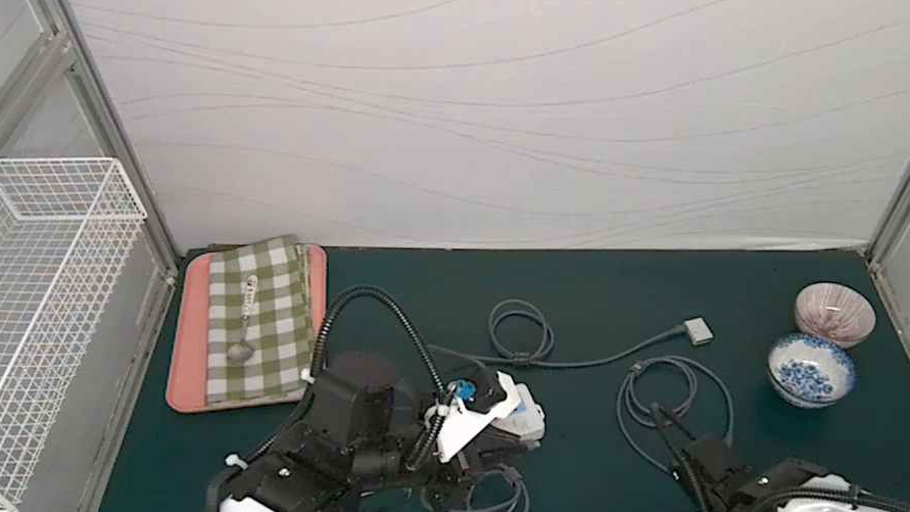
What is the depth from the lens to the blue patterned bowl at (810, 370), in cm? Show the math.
Opposite edges: (780, 339), (840, 400)
Physical span: about 11.6 cm
Apparent span = sqrt((840 - 780)^2 + (400 - 339)^2) = 86 px
Focal length: about 750 px
Depth = focal length * physical span / apparent span = 750 * 11.6 / 86 = 101.2 cm
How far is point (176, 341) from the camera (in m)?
1.10
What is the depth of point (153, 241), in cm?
120.9
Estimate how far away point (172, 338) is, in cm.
110.6
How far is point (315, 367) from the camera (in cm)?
60.5
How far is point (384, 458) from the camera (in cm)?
65.2
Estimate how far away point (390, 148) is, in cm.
116.3
